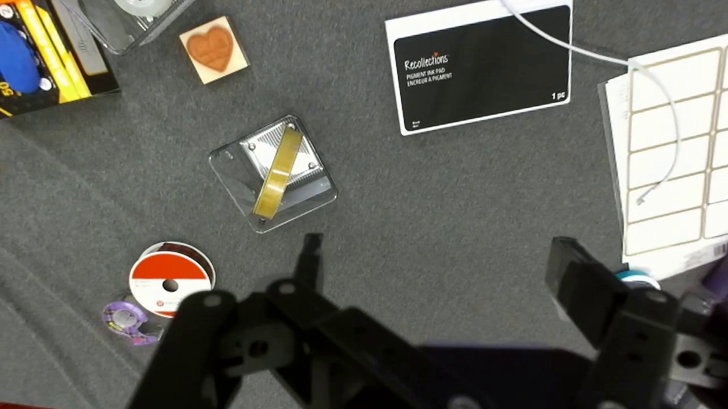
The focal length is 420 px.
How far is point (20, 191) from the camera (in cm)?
49.4
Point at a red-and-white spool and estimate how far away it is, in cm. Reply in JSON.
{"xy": [173, 270], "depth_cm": 52.2}
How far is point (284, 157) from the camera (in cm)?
39.1
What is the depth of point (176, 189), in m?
0.505
